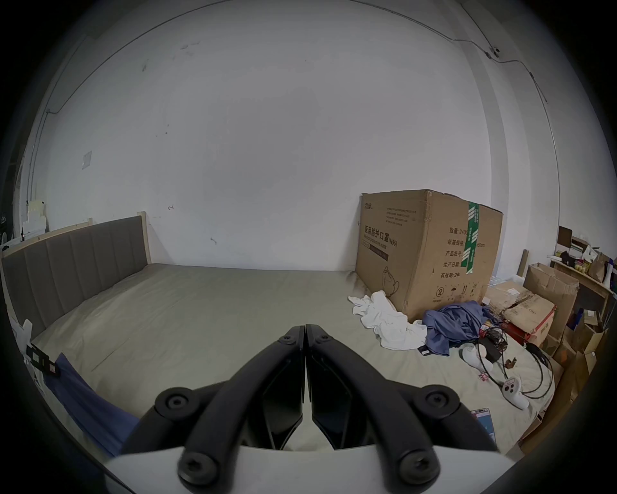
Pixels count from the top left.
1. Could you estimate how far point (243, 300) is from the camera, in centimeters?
73.4 cm
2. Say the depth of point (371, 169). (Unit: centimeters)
103.3 cm
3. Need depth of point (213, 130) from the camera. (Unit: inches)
35.4 in
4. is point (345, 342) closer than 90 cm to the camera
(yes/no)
Yes
